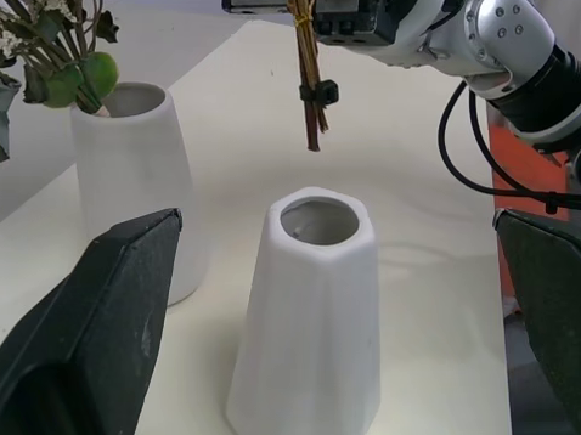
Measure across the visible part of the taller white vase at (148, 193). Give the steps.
Actual span ≈ 6.6 cm
Opposite edges: (81, 207), (192, 184)
Apparent span = √((192 − 81)² + (207 − 184)²) = 113 px
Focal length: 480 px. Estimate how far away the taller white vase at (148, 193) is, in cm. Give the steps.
Distance from the camera = focal length × actual span / apparent span = 480 × 6.6 / 113 = 28.0 cm
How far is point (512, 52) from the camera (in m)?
0.277
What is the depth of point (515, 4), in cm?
26.7
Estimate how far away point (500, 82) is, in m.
0.294
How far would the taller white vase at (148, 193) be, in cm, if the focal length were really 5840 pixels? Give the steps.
Distance from the camera = focal length × actual span / apparent span = 5840 × 6.6 / 113 = 341.1 cm
